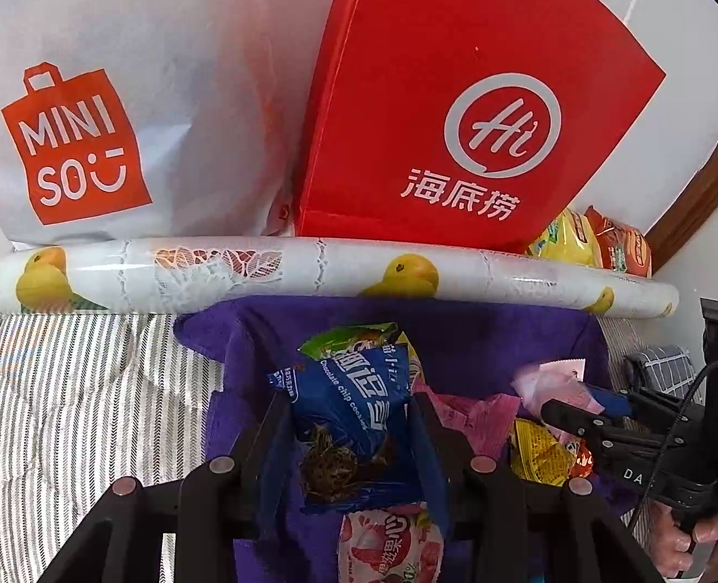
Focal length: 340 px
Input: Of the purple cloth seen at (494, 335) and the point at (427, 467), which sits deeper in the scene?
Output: purple cloth seen at (494, 335)
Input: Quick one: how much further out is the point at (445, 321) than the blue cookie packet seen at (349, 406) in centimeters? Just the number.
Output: 14.0
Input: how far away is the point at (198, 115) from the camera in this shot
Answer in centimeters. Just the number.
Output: 13.3
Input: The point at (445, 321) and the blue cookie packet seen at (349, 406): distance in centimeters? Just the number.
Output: 15.6
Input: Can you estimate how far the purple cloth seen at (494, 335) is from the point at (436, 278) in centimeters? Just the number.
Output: 8.8
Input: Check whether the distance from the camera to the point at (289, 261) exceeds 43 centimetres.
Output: nope
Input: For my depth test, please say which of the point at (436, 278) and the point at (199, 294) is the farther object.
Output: point at (436, 278)
